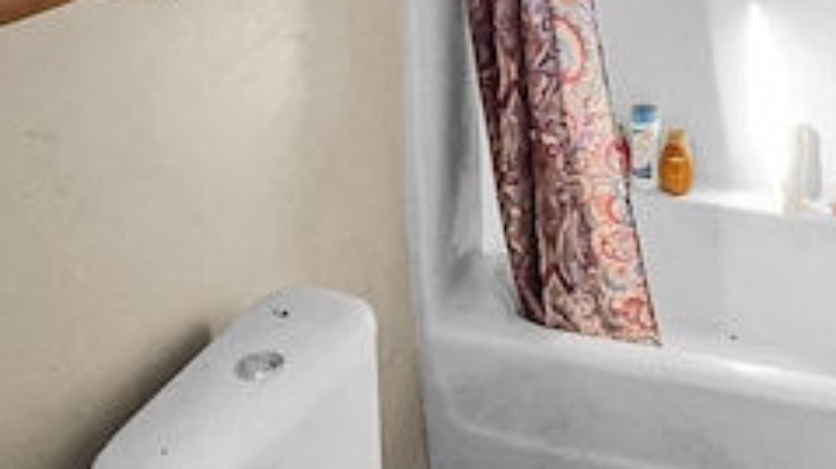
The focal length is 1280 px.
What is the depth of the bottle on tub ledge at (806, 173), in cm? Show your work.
Edge pixels: (803, 124), (803, 211)
Physical size ~ 19.6 cm
Size in pixels = 211 - 124 = 87 px
Distance from the camera = focal length * physical size / size in pixels = 1280 * 19.6 / 87 = 288.4 cm
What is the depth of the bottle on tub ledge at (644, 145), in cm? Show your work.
Edge pixels: (645, 102), (642, 187)
Physical size ~ 19.6 cm
Size in pixels = sqrt((645 - 642)**2 + (187 - 102)**2) = 85 px
Distance from the camera = focal length * physical size / size in pixels = 1280 * 19.6 / 85 = 295.2 cm
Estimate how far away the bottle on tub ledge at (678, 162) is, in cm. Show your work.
Edge pixels: (676, 126), (676, 197)
Physical size ~ 16.7 cm
Size in pixels = 197 - 126 = 71 px
Distance from the camera = focal length * physical size / size in pixels = 1280 * 16.7 / 71 = 301.1 cm
